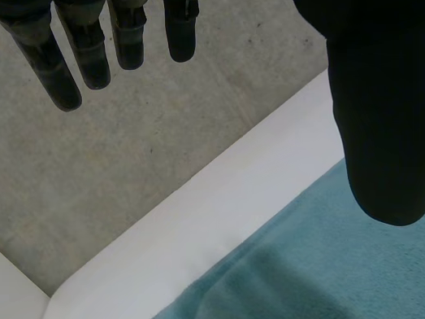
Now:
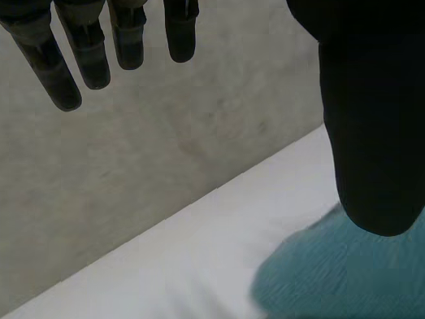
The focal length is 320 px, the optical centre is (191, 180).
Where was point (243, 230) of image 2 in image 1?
[305, 142]
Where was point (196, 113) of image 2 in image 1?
[236, 42]
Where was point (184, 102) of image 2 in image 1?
[223, 33]
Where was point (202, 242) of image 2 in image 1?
[266, 161]
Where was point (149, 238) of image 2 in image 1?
[210, 171]
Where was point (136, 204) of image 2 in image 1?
[192, 142]
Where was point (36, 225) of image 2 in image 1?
[106, 174]
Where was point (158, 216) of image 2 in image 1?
[215, 150]
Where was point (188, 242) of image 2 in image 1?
[252, 164]
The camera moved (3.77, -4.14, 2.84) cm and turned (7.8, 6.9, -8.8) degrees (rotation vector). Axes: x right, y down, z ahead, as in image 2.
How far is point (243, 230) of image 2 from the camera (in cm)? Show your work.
In image 1: (305, 142)
Lens distortion: small
Without the rotation = (305, 142) rotated by (-7.8, -6.9, 8.8) degrees = (264, 200)
Disparity in y = 200 - 230 = -30 px
Pixels from centre = 200 - 180 = 20 px
Depth = (focal length * move down - pixels from centre * move ahead) / disparity = (320 * (-4.14) - 20 * 2.84) / (-30) = (-1324.8 - 56.8) / (-30) = -1381.6 / (-30) = 46.1 cm
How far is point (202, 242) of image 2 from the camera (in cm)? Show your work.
In image 1: (266, 161)
Lens distortion: small
Without the rotation = (266, 161) rotated by (-7.8, -6.9, 8.8) degrees = (225, 213)
Disparity in y = 213 - 242 = -29 px
Pixels from centre = 213 - 180 = 33 px
Depth = (focal length * move down - pixels from centre * move ahead) / disparity = (320 * (-4.14) - 33 * 2.84) / (-29) = (-1324.8 - 93.72) / (-29) = -1418.52 / (-29) = 48.9 cm
